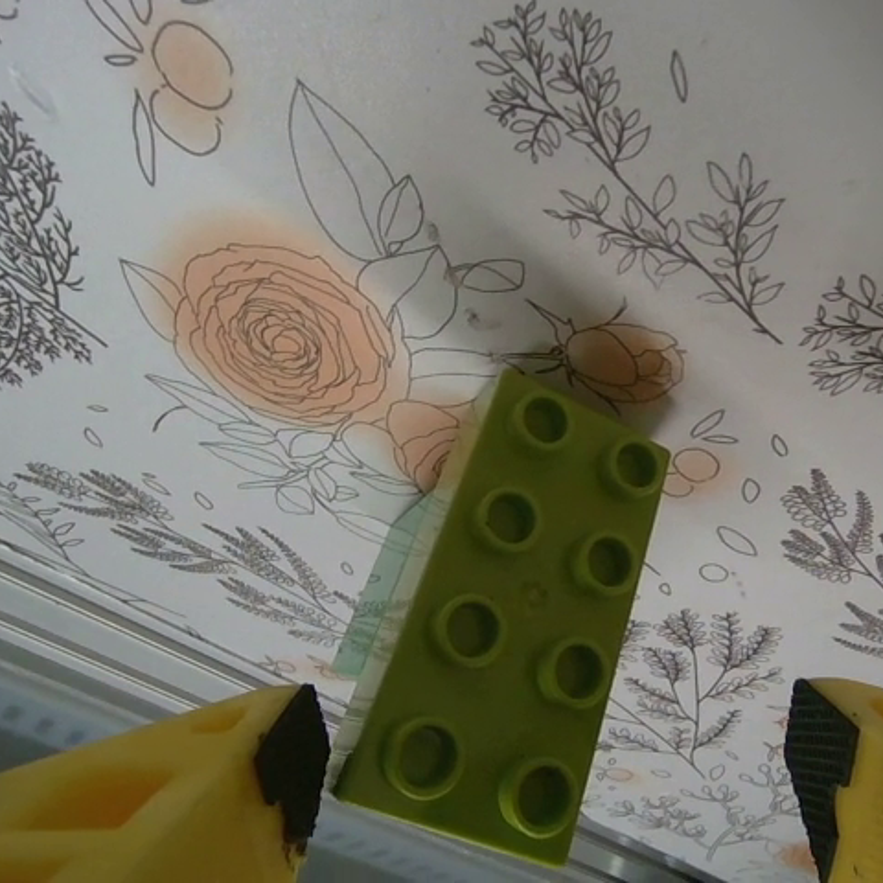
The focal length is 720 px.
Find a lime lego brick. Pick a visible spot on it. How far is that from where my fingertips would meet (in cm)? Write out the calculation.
Where the fingertips would meet: at (557, 714), depth ≈ 9.3 cm
Lime lego brick: at (475, 745), depth ≈ 9.1 cm
Forward = object depth - fingertip depth = 9.1 - 9.3 = -0.2 cm
Right of the fingertips ≈ -1.0 cm
Down from the fingertips ≈ 0.3 cm
Distance = √(forward² + right² + down²) = √((-0.2)² + (-1.0)² + 0.3²) = 1.1 cm
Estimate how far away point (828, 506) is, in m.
0.133
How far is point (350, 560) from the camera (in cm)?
16.4
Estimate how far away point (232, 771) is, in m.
0.070
